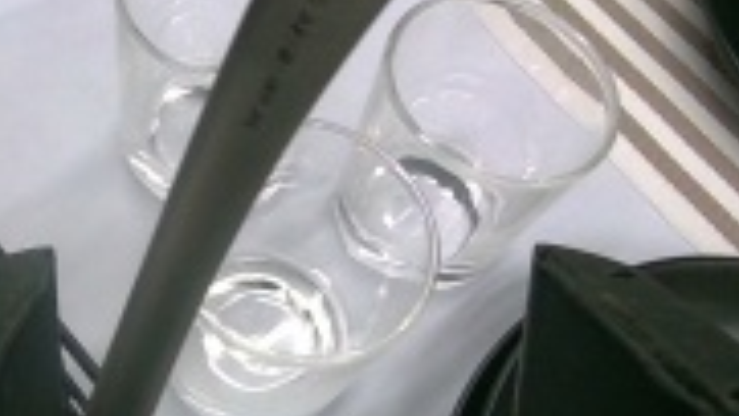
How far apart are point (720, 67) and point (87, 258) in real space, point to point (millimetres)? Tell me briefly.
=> Straight-line distance, point (720, 67) to point (87, 258): 296 mm.
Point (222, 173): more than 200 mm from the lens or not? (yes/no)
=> No
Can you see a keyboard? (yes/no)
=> No
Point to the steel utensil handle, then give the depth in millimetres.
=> (242, 157), 127 mm
